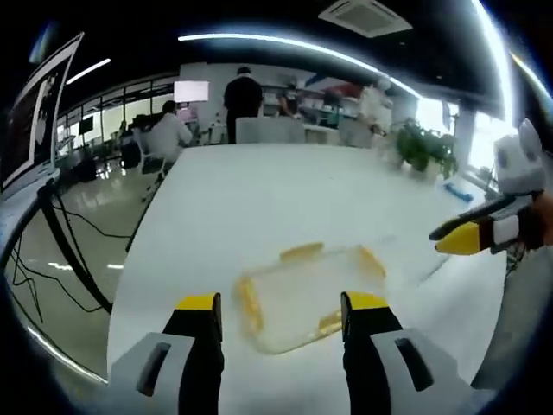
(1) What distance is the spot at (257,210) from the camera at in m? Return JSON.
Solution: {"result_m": 0.35}
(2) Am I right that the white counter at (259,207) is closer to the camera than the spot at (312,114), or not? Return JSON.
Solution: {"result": true}
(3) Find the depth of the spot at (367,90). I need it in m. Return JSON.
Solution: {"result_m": 1.35}
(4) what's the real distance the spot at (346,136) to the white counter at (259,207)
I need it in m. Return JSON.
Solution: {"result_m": 2.19}
